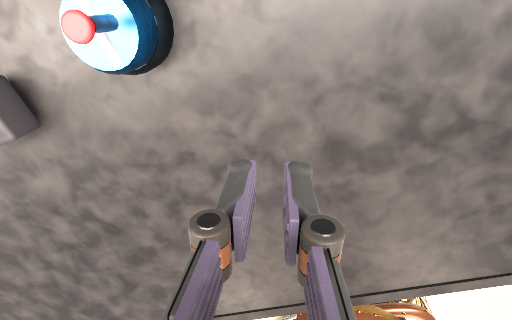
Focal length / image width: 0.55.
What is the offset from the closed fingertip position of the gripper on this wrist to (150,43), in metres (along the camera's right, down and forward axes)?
(-0.112, -0.135, 0.154)

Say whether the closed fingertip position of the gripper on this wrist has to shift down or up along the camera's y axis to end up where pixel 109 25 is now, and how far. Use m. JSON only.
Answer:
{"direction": "up", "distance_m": 0.132}

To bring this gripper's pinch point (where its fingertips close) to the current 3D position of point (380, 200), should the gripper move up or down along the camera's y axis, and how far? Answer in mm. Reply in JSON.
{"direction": "down", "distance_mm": 40}

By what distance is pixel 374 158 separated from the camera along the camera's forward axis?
381mm

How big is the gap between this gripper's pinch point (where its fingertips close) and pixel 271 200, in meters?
0.297

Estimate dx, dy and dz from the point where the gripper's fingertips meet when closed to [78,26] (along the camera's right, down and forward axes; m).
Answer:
(-0.137, -0.116, 0.077)

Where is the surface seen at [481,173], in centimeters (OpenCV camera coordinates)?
(29.7, 1.8, 37.8)

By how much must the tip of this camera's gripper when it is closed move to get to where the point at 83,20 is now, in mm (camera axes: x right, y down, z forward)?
(-132, -120, 74)

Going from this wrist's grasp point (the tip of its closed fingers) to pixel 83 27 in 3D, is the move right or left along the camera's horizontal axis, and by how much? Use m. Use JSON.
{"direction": "left", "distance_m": 0.133}

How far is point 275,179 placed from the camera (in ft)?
1.345

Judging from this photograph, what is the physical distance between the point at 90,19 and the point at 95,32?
0.054 ft

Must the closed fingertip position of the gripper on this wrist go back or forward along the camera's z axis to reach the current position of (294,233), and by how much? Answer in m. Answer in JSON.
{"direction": "back", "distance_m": 0.029}

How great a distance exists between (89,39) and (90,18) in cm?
2.0

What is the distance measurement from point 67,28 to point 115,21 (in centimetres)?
4.9

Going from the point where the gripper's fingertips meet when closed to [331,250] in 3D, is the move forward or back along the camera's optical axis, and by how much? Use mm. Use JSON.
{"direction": "back", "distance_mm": 41}

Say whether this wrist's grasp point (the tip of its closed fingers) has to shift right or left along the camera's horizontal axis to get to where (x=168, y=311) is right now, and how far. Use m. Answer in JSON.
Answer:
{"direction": "left", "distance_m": 0.028}

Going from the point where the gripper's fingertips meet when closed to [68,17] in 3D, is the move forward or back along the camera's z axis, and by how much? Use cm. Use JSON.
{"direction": "forward", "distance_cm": 7.4}

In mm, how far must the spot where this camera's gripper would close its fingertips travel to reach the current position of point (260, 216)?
319

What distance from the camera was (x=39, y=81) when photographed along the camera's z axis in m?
0.368

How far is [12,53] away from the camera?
35.3 cm
